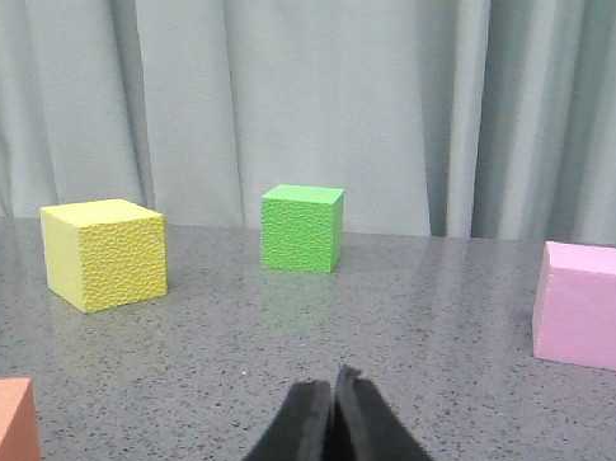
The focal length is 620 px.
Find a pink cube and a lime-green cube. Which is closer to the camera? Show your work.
Pink cube: pixel (600, 295), depth ≈ 36.0 cm
Lime-green cube: pixel (302, 216), depth ≈ 50.2 cm
Comparison: 36.0 < 50.2
Closer to the camera: pink cube
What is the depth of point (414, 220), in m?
0.647
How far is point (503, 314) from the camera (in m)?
0.449
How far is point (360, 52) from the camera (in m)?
0.594
